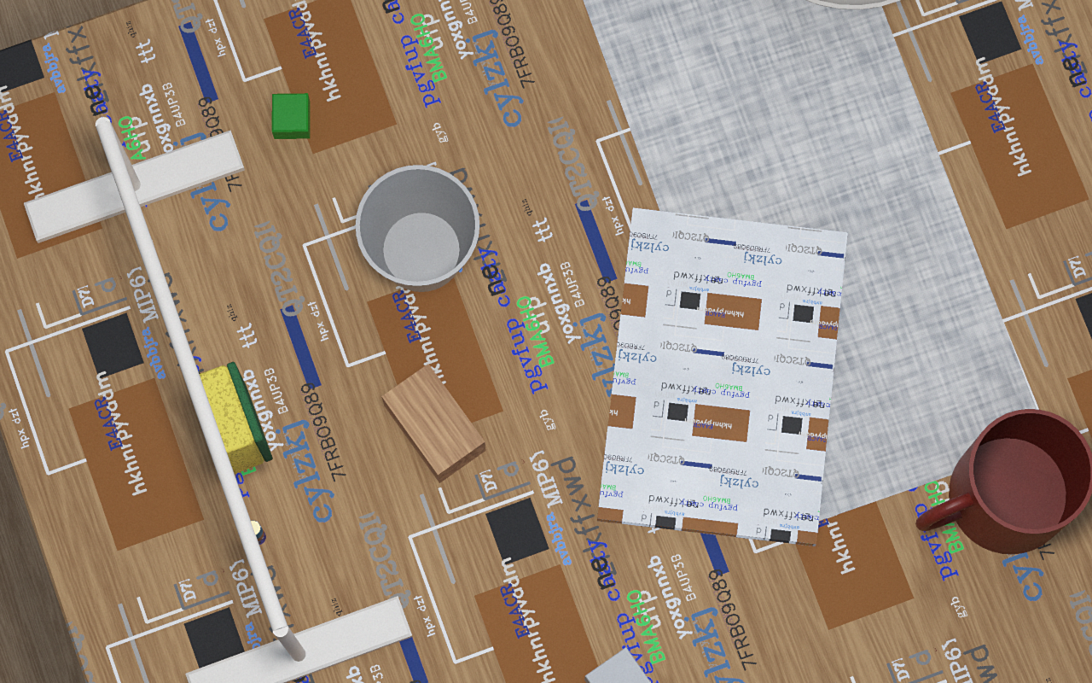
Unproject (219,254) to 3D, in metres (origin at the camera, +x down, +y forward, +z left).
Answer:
(-0.063, 2.271, 0.239)

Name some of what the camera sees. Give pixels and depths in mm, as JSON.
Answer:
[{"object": "cup", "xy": [417, 226], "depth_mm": 2271}, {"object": "sponge", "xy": [235, 417], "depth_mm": 2080}]

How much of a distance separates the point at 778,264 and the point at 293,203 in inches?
14.09

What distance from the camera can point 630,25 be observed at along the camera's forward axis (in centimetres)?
230.7

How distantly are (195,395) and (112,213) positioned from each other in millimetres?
252

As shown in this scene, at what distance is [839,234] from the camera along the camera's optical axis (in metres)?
2.262

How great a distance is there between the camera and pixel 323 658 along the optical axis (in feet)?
7.216

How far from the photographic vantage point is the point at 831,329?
2248 millimetres

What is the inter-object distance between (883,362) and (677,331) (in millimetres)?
152

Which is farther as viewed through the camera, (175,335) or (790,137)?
(790,137)

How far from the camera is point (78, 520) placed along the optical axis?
7.319 ft

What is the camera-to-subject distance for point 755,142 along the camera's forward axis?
228.9 cm

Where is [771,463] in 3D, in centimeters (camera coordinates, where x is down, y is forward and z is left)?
(8.7, 222.8, -16.2)

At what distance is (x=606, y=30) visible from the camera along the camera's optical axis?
2.306m

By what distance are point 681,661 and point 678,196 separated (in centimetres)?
34.1

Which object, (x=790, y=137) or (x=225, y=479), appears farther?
(x=790, y=137)

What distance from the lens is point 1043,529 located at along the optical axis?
2124 mm
